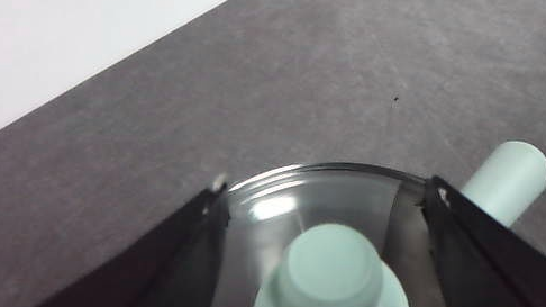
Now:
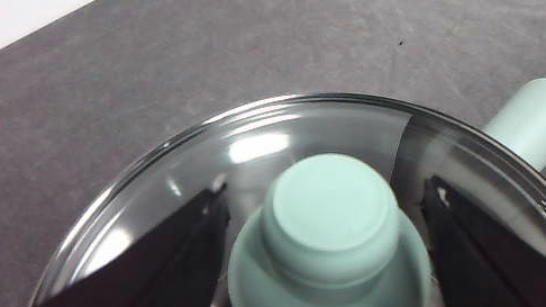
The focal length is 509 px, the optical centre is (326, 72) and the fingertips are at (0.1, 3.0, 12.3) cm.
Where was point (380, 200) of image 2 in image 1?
[368, 262]
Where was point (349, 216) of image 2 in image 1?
[345, 275]
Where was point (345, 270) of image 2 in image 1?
out of view
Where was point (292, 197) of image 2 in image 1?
[302, 261]
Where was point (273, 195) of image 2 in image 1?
[287, 259]
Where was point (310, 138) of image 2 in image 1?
[314, 201]
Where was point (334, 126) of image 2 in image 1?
[334, 190]
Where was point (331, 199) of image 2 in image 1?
[331, 262]
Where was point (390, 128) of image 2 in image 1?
[383, 192]
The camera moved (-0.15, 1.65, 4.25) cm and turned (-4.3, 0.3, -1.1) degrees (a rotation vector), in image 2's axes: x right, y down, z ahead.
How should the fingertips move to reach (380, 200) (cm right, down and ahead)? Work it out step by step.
Same point in image 1: (368, 262)
Lens distortion: small
Without the rotation = (368, 262) rotated by (4.3, -0.3, 1.1) degrees = (361, 220)
Shift in y = 220 - 200 = 20 px
Pixels from centre = 220 - 72 = 148 px
Depth = (focal length * move down - pixels from centre * move ahead) / shift = (509 * 1.65 - 148 * 4.25) / 20 = (839.85 - 629) / 20 = 210.85 / 20 = 10.5 cm
Right of the camera = (x - centre x) * depth / focal length = (380 - 326) * 10.5 / 509 = 1.1 cm
Down from the camera = (y - centre y) * depth / focal length = (200 - 72) * 10.5 / 509 = 2.6 cm
Offset = (right, down, depth) - fingertips = (1.1, 2.6, 10.5) - (0.1, 3.0, 12.3) = (1.0, -0.4, -1.8) cm
Would the fingertips close on that exact spot? yes
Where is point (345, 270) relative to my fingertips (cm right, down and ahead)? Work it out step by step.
Same point in image 1: out of view, so can't triangulate
Depth by eye ~ 10.6 cm
Right of the camera = (x - centre x) * depth / focal length = (345 - 326) * 10.6 / 509 = 0.4 cm
Down from the camera = (y - centre y) * depth / focal length = (270 - 72) * 10.6 / 509 = 4.1 cm
Offset = (right, down, depth) - fingertips = (0.4, 4.1, 10.6) - (0.1, 3.0, 12.3) = (0.3, 1.1, -1.7) cm
Would the fingertips close on that exact spot? yes
